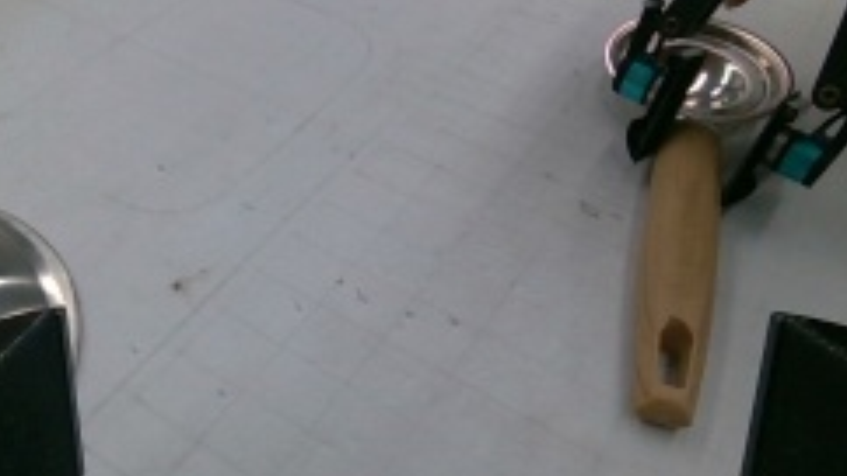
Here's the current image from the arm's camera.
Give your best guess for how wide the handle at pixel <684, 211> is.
It measures about 21 mm.
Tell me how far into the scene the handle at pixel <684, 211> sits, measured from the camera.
Roughly 249 mm from the viewpoint.
